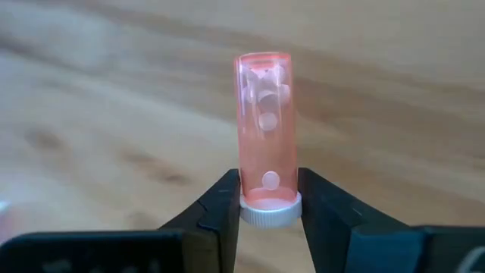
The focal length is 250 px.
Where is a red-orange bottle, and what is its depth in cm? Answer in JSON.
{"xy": [267, 144], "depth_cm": 9.2}
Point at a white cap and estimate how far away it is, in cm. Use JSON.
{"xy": [270, 214], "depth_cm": 8.6}
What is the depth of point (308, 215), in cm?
8.8
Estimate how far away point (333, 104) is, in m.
0.132
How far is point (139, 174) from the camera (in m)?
0.184
